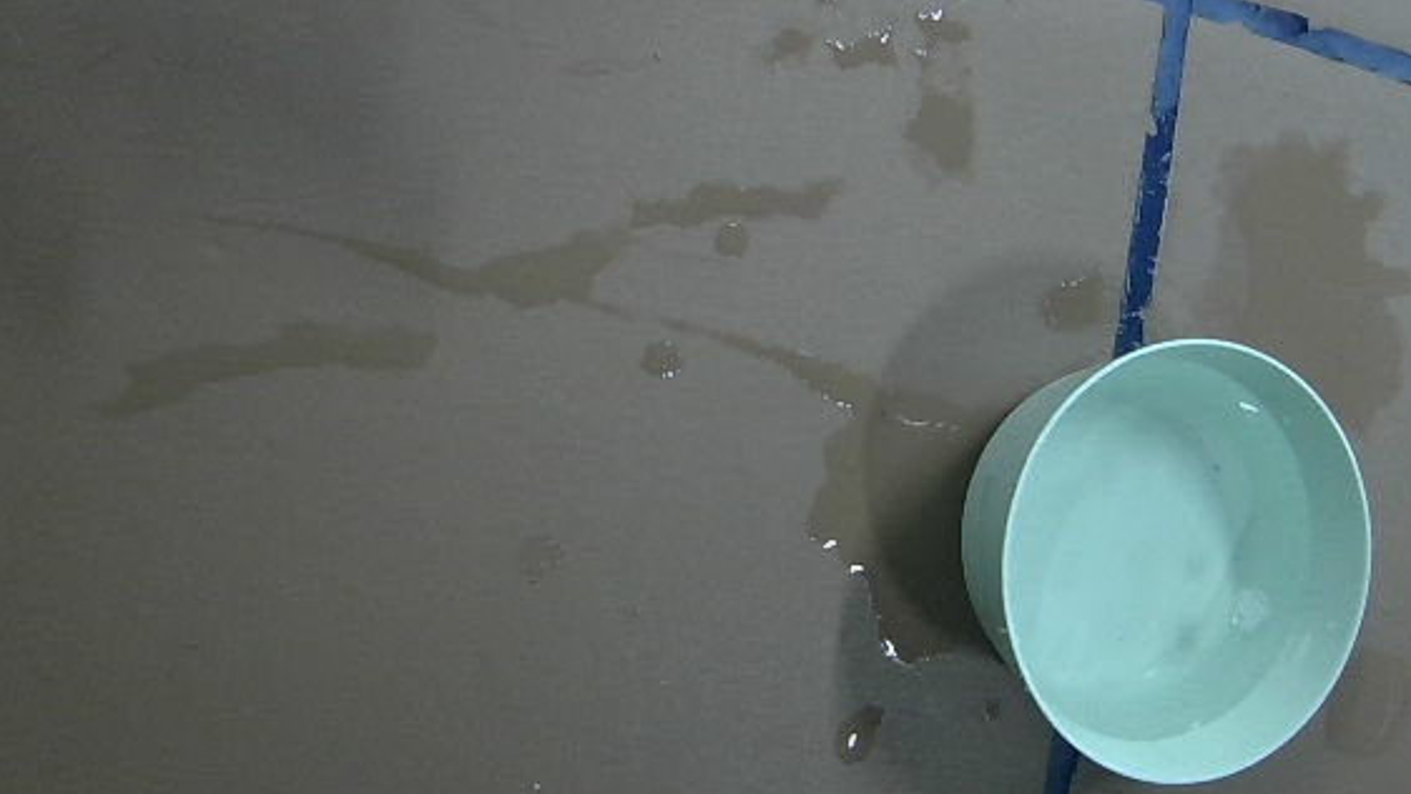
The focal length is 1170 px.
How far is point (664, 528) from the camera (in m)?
0.31
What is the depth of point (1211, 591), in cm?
35.6
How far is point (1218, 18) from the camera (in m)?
0.37
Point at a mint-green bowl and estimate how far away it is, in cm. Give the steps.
Pixel: (1166, 523)
Opposite edges: (1103, 366), (1249, 762)
Apparent size = √((1249 - 1103)² + (762 - 366)²) = 422 px
Actual size ≈ 11.6 cm
Distance = focal length · actual size / apparent size = 1170 · 11.6 / 422 = 32.2 cm
